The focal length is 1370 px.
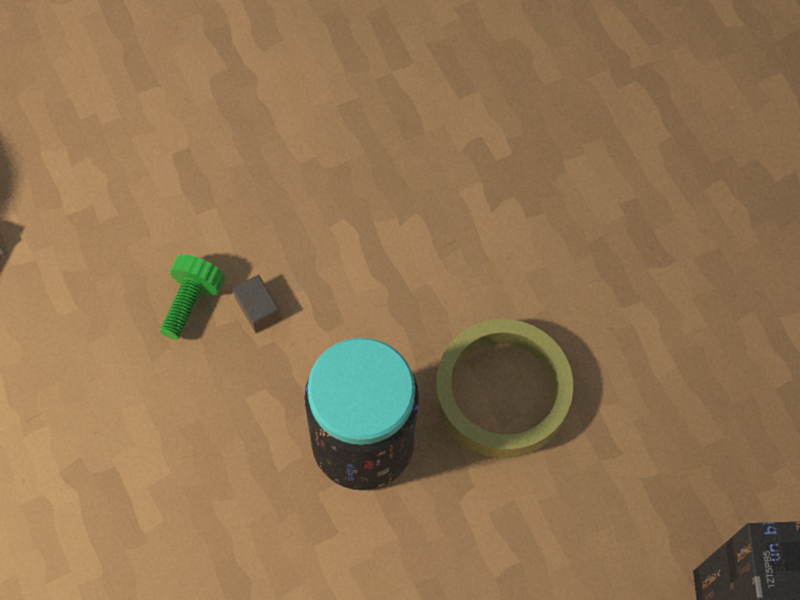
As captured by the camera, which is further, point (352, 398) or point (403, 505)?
point (403, 505)

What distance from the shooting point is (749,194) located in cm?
105.2

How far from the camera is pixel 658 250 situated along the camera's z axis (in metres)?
1.033

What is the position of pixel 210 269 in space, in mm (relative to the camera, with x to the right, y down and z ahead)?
(-136, -22, 984)

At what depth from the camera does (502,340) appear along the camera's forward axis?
39.21 inches

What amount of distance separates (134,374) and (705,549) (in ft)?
1.387

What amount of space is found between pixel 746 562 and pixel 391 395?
23.5cm

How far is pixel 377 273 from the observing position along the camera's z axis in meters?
1.022

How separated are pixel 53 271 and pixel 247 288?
0.150 m

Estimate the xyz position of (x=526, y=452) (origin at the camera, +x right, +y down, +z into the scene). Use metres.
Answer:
(0.089, 0.108, 0.967)

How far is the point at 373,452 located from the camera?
866 millimetres

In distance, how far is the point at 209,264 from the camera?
0.984 metres

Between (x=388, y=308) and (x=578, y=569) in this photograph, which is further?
(x=388, y=308)

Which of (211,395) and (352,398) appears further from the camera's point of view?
(211,395)

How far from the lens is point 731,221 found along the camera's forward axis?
104.3 cm

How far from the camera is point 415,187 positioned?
1049mm

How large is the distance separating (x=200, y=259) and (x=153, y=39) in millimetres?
218
